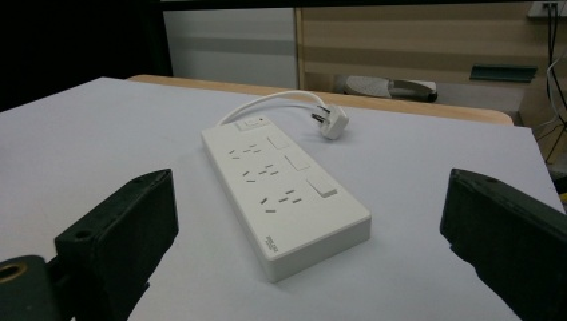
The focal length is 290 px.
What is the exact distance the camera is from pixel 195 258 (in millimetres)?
222

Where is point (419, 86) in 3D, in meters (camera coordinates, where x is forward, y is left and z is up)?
(1.894, -0.891, 0.484)

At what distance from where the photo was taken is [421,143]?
0.336m

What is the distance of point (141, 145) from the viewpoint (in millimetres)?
382

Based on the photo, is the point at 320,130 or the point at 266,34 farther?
the point at 266,34

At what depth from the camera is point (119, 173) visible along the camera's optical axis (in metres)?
0.330

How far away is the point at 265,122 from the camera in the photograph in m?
0.354

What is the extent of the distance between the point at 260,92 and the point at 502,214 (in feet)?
1.717

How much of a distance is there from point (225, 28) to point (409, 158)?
153.2cm

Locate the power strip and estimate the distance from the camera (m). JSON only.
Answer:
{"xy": [281, 194], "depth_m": 0.241}

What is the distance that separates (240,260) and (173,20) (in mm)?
1833

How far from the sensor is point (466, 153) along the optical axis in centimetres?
31.3

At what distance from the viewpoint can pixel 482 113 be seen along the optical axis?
1.420 feet

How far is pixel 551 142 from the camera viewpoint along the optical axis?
1.249 metres

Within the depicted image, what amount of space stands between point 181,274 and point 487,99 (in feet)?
6.892

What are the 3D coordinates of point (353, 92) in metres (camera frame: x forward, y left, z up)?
(1.876, -0.457, 0.434)

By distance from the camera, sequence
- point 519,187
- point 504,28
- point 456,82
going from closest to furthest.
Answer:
point 519,187 → point 504,28 → point 456,82

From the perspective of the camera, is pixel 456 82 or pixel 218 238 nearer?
pixel 218 238
